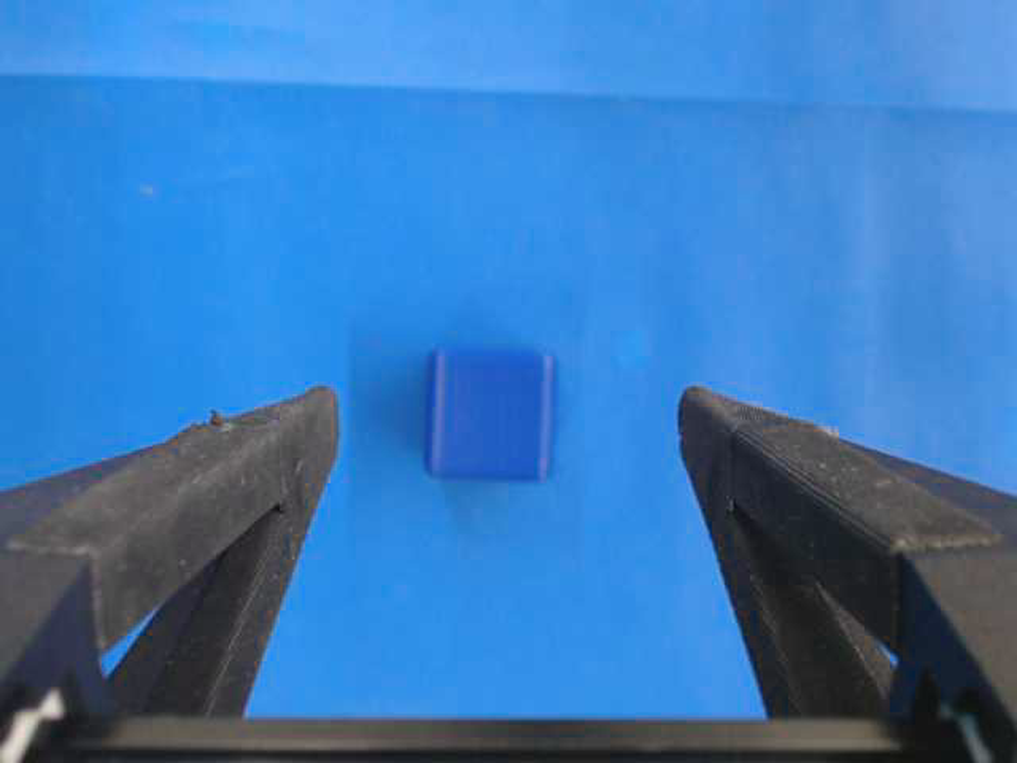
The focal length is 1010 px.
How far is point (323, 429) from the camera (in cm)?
16.0
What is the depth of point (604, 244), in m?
0.354
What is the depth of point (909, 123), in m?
0.356
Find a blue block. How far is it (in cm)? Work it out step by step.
Location: (488, 417)
Edge pixels: (487, 479), (491, 351)
Apparent span = √((491 − 487)² + (479 − 351)²) = 128 px
True span ≈ 4.0 cm
Distance from the camera = focal length × true span ÷ apparent span = 1010 × 4.0 ÷ 128 = 31.6 cm
